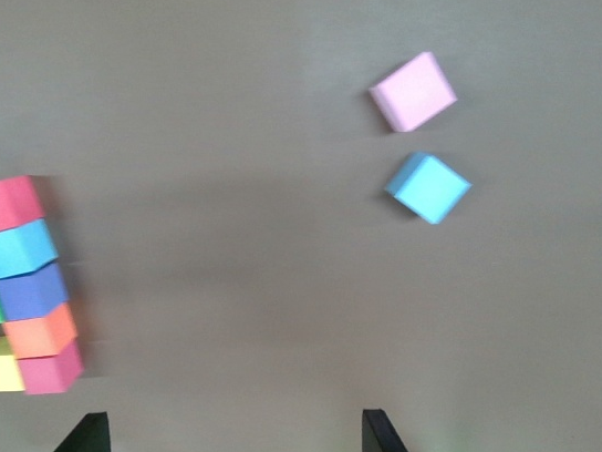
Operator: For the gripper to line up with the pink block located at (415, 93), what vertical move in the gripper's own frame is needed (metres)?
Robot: 0.208 m up.
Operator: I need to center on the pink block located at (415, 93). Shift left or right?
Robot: Right.
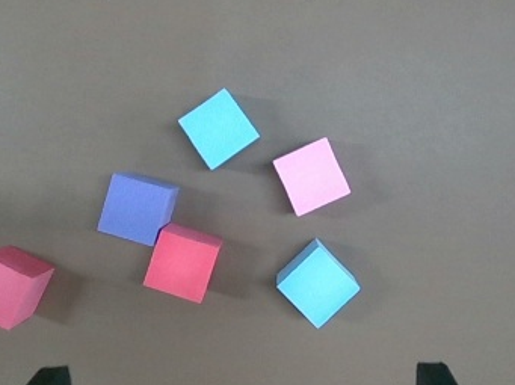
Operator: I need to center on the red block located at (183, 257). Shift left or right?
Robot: Left.
